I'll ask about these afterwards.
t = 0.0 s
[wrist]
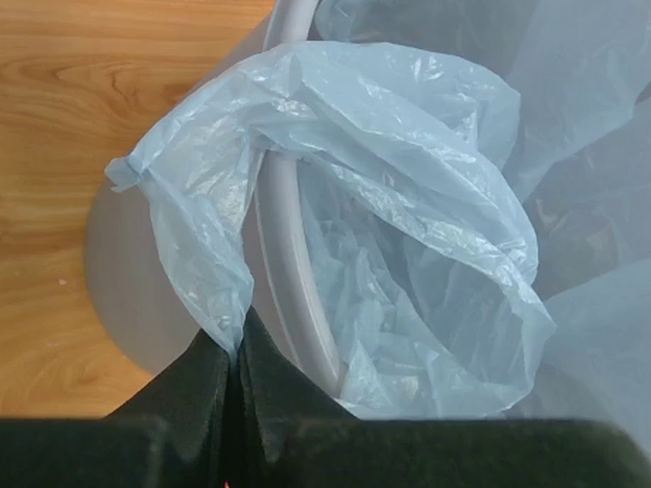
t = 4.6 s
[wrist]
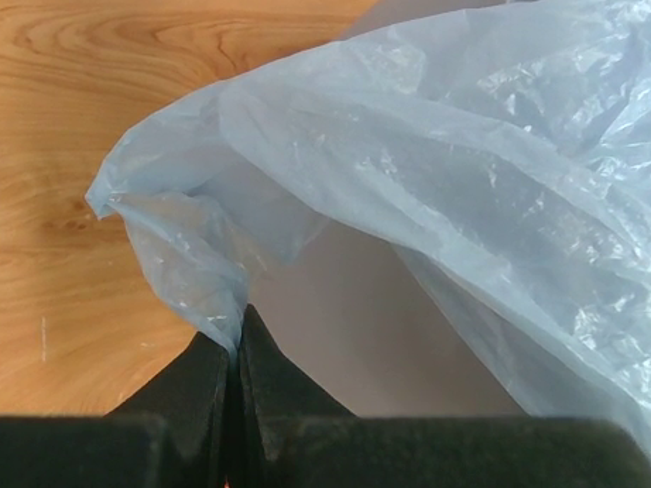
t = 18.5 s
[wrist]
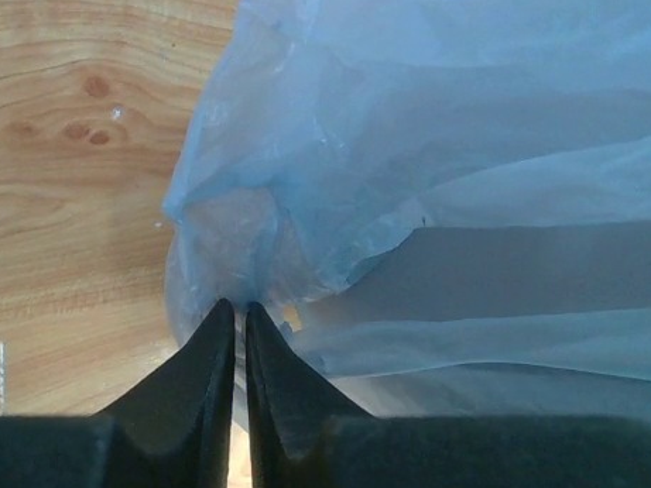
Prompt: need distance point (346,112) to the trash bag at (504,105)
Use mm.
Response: roughly 58 mm

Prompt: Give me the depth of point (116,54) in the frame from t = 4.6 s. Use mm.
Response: 329 mm from the camera.

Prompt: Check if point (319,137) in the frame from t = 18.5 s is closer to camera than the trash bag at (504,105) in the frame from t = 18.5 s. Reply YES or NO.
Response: YES

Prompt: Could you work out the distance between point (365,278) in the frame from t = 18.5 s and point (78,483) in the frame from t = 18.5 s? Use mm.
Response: It comes to 168 mm.

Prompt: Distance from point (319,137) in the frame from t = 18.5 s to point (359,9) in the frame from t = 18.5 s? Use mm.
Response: Just about 37 mm.

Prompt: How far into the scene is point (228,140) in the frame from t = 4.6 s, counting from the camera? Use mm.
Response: Looks like 131 mm.

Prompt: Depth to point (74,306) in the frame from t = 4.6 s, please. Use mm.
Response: The camera is 310 mm from point (74,306) in the frame from t = 4.6 s.

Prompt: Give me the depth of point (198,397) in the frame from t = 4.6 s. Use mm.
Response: Looks like 87 mm.

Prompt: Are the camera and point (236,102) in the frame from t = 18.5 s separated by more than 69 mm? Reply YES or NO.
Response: YES

